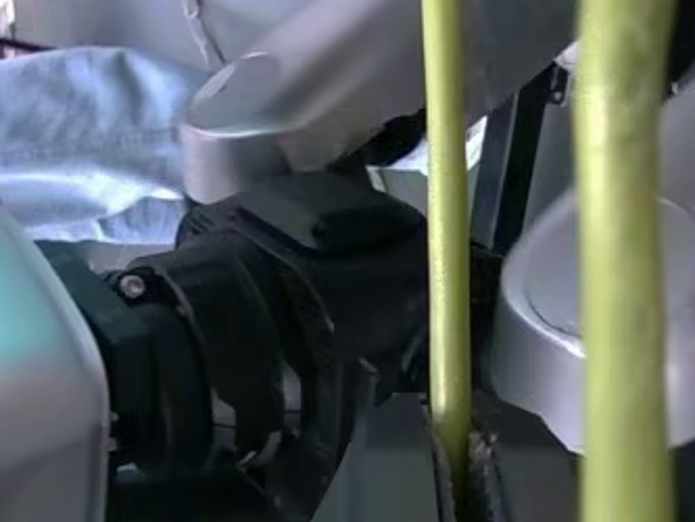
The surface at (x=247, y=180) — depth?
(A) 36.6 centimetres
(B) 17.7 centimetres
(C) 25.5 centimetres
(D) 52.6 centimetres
A
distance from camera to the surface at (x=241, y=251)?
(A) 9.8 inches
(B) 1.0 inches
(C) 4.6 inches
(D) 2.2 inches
A
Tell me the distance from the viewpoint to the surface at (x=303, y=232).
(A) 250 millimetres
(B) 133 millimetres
A
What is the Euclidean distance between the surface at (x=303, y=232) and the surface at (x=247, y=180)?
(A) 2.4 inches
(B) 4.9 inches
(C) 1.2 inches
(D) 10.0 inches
B
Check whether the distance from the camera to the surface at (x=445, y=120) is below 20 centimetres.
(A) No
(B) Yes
B
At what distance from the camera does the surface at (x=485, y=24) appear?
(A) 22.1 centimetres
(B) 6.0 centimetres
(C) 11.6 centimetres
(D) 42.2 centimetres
D
